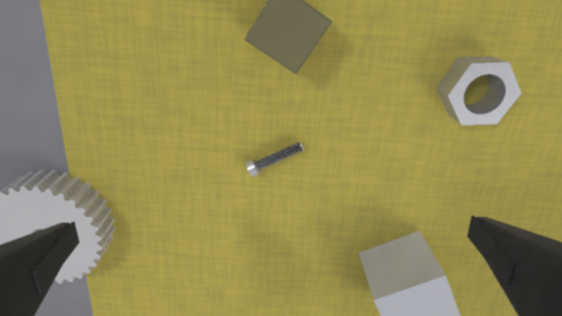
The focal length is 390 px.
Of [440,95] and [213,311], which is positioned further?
[213,311]

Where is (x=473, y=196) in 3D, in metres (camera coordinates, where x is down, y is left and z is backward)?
(0.019, -0.095, -0.194)

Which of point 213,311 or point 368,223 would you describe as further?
point 213,311

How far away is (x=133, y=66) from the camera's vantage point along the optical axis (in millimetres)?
165

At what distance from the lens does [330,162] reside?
7.29 inches

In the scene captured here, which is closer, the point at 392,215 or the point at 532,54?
the point at 532,54

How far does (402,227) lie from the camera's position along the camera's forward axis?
20.1cm

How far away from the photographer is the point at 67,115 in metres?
0.173

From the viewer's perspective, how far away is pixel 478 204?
0.645 ft

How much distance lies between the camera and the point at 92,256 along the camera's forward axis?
18.6 centimetres

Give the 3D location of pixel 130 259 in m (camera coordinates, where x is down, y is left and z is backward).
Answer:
(0.053, 0.080, -0.207)

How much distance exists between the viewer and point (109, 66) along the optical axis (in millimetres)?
164

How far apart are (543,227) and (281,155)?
142mm

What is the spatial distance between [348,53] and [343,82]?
0.041ft

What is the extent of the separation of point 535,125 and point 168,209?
178 mm

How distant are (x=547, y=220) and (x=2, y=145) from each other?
0.879ft

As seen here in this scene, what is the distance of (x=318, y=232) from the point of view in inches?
7.95
